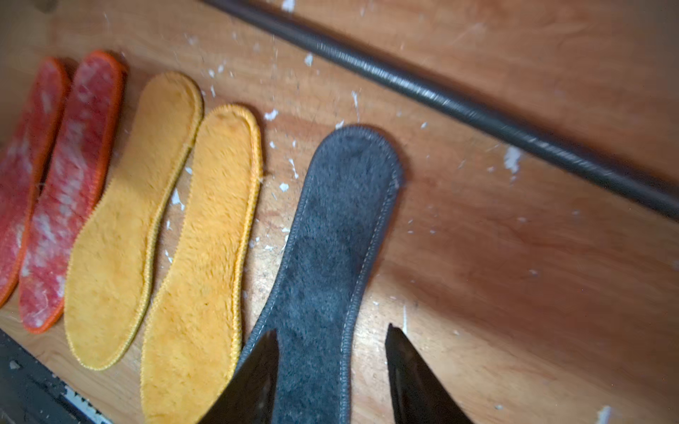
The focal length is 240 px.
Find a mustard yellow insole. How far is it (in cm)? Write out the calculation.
Pixel: (109, 276)
Edges: (84, 365), (169, 73)
Size in pixels = √((169 − 84)² + (365 − 73)²) = 304 px
Actual size ≈ 23.9 cm
Distance from the camera = focal length × actual size ÷ size in pixels = 240 × 23.9 ÷ 304 = 18.9 cm
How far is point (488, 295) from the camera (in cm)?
13.8
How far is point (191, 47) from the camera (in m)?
0.19
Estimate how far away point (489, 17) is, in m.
0.14
